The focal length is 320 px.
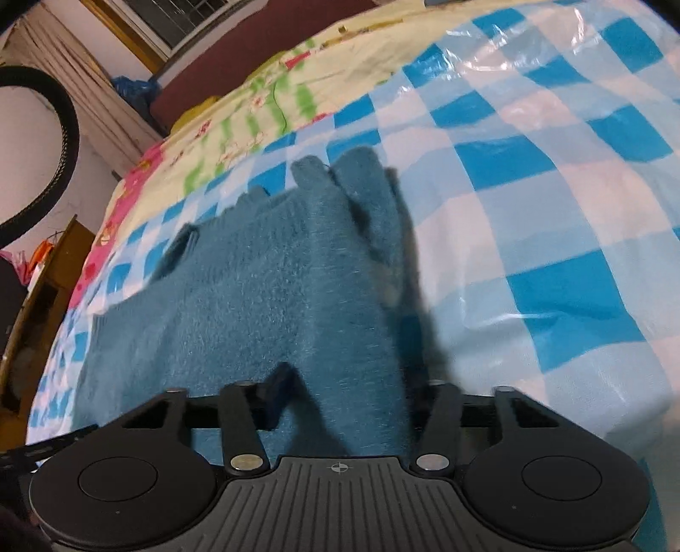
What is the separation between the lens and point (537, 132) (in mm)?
168

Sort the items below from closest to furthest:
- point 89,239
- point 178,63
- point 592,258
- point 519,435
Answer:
point 519,435 < point 592,258 < point 89,239 < point 178,63

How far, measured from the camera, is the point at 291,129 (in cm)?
39.6

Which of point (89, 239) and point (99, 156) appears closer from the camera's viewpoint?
point (89, 239)

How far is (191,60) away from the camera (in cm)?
147.1

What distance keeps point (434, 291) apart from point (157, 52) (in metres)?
2.536

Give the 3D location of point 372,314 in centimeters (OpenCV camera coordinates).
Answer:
(1.2, 0.8, 12.4)

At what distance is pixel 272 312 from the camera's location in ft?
0.539

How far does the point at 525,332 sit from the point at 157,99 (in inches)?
93.14

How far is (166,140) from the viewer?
0.954 meters

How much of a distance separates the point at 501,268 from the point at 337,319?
7.9 centimetres

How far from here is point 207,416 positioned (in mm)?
83

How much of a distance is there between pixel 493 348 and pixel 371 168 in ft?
0.416

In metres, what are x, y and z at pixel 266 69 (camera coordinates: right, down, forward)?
(-0.225, -0.673, 0.756)

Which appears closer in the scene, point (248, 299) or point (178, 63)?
point (248, 299)

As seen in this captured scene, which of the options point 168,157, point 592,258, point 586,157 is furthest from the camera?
point 168,157

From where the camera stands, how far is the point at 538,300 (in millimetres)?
116

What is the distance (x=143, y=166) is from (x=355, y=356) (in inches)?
51.15

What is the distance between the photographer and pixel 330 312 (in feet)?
0.425

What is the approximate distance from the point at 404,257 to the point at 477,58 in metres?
0.266

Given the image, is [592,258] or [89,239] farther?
[89,239]

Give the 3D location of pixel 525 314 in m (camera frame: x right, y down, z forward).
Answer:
(0.077, 0.009, 0.116)

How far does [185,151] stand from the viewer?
72.3 centimetres
